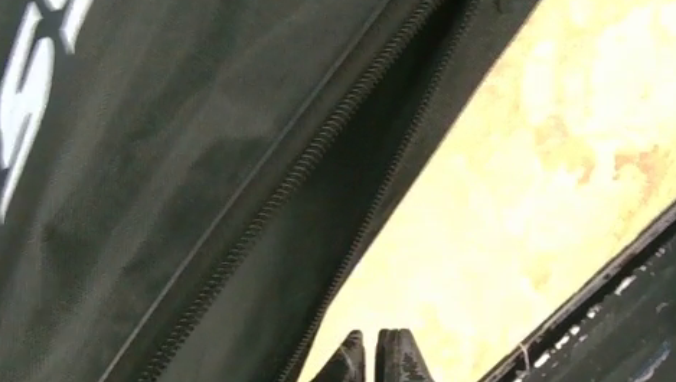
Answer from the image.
The surface at (629, 237) or the surface at (398, 209): which one is farther away from the camera?
Answer:
surface at (629, 237)
The surface at (518, 270) or the surface at (110, 6): which one is farther away from the camera?
Answer:
surface at (518, 270)
Depth reading at the surface at (552, 349)? I need it in mm. Roughly is fine. Number only.
Answer:
332
Are the camera and the surface at (657, 299) more than 600 millimetres apart? Yes or no?
Answer:
No.
